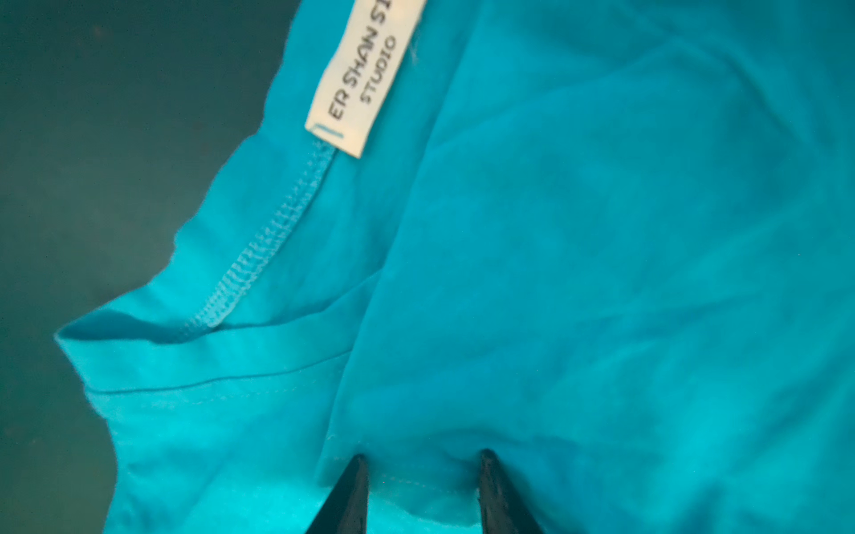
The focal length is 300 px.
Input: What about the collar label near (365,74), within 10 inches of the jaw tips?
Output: yes
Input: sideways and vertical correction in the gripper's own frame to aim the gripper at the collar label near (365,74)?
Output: left: 0.5 inches, up: 3.8 inches
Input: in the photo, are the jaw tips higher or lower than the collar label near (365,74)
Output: lower
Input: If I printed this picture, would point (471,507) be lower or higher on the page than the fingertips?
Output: lower
